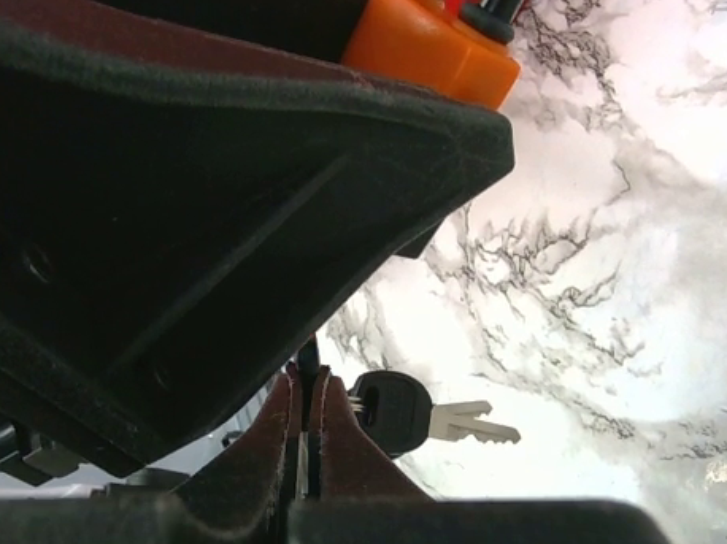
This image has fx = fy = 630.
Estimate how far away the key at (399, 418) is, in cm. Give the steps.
Real size ≈ 2.4 cm
Endpoints: (375, 372), (414, 448)
Apparent size = √((414 − 375)² + (448 − 372)²) = 85 px
Distance = focal length × real size / apparent size = 630 × 2.4 / 85 = 17.8 cm
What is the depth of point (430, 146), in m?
0.099
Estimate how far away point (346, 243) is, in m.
0.106
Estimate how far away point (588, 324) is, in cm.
25.0
